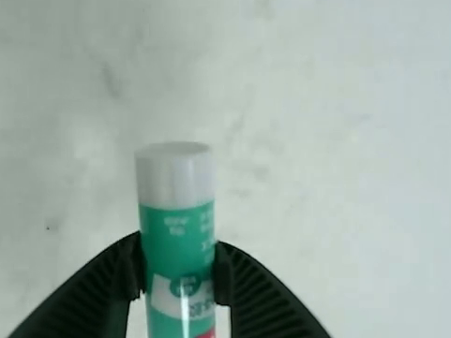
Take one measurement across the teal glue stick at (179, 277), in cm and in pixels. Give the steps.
Physical size ~ 1.9 cm
Edges: (146, 279), (211, 276)
Apparent size = sqrt((211 - 146)**2 + (279 - 276)**2) = 65 px
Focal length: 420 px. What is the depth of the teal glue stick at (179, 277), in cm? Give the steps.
Distance from the camera = focal length * physical size / apparent size = 420 * 1.9 / 65 = 12.3 cm
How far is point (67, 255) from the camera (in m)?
0.18
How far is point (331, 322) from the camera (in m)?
0.21
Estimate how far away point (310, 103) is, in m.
0.18
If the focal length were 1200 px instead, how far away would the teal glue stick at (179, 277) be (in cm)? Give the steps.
Distance from the camera = focal length * physical size / apparent size = 1200 * 1.9 / 65 = 35.1 cm
